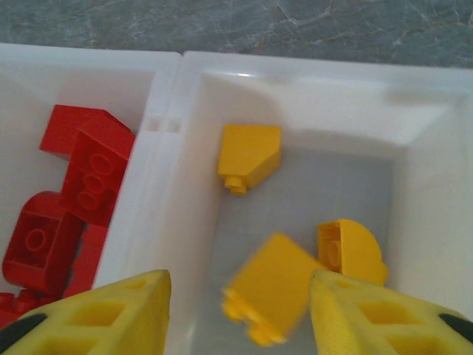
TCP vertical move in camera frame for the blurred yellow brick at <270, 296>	down
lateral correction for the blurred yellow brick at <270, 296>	right
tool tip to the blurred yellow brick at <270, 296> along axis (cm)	2.4
